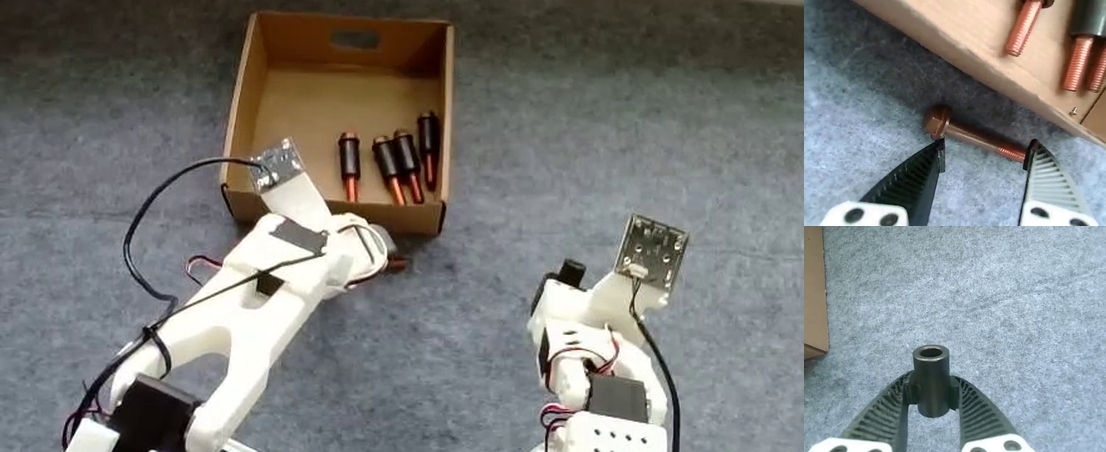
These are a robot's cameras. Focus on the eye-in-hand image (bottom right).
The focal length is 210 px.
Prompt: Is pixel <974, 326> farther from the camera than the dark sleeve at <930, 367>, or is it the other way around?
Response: Pixel <974, 326>.

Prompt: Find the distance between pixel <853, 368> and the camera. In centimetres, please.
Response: Around 18 centimetres.

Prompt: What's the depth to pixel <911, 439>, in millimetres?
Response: Around 160 millimetres.

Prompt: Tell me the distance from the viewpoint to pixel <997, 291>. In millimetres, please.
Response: Around 190 millimetres.

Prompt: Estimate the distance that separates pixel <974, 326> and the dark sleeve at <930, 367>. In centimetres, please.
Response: Around 9 centimetres.

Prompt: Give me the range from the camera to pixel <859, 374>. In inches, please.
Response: Around 7 inches.

